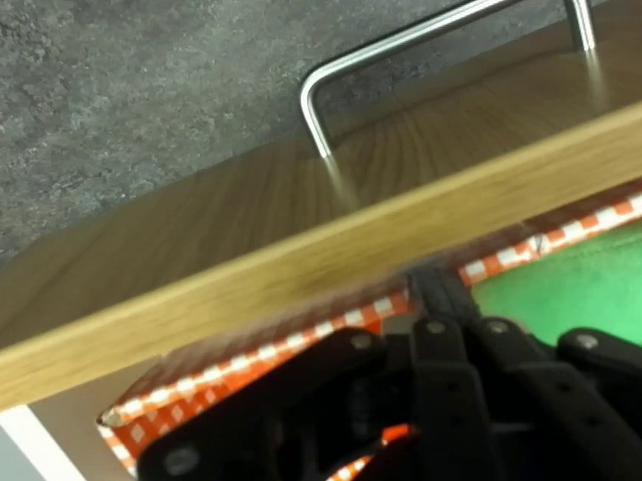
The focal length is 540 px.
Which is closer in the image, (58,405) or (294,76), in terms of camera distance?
(58,405)

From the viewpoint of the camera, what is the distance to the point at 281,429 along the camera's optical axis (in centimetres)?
9.6

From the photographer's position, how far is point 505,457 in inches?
3.46

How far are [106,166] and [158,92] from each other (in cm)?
17.5

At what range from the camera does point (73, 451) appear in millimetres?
213

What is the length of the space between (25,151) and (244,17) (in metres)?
0.47

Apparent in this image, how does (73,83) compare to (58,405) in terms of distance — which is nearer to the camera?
(58,405)

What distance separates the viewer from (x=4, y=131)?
98.6 cm

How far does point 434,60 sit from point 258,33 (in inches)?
11.98

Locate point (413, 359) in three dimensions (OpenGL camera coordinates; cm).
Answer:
(2.0, -2.5, -11.5)

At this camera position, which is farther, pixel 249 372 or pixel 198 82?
pixel 198 82

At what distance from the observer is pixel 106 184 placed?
102.2 centimetres

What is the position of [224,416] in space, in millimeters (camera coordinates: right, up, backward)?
(-17, -32, -97)

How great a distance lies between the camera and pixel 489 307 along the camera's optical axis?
176 mm

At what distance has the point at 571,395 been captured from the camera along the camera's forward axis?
9.4 cm

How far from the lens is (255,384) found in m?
0.11

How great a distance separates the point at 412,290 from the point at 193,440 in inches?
3.26
